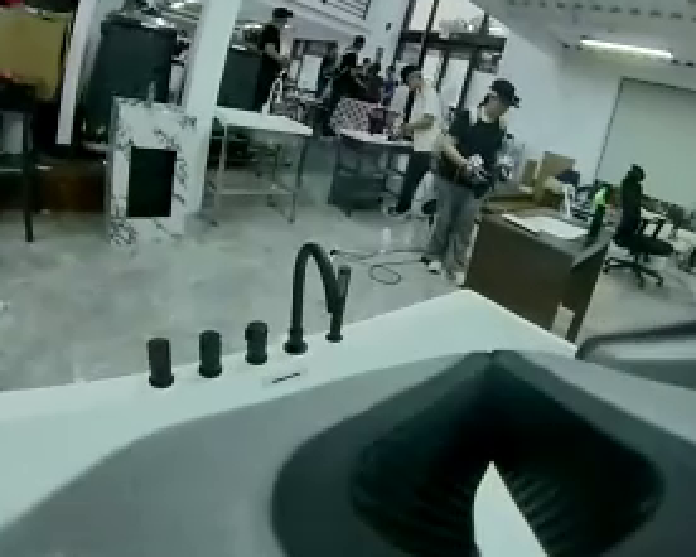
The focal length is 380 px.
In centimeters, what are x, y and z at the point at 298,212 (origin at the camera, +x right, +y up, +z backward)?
(-45.3, 57.4, -355.2)

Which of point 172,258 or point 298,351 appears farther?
point 172,258

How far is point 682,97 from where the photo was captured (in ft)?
11.04

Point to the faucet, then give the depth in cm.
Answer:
(298, 296), 88.7 cm

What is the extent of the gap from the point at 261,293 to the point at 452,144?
4.919ft

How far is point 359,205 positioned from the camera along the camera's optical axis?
13.101 ft

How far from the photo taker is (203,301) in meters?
2.15

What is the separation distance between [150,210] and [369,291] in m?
1.44

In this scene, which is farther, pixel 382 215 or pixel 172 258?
pixel 382 215

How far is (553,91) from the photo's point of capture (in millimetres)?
4571

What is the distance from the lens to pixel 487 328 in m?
1.17

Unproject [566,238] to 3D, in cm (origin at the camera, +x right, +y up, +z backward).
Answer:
(95.4, 14.6, -150.8)

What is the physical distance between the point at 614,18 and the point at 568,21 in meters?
0.61

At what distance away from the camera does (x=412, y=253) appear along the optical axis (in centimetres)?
318.0

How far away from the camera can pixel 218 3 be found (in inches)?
91.54

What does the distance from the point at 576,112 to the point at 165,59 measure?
5073 millimetres

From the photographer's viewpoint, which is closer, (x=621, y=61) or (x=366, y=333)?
(x=366, y=333)

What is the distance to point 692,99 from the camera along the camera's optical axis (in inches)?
128.85
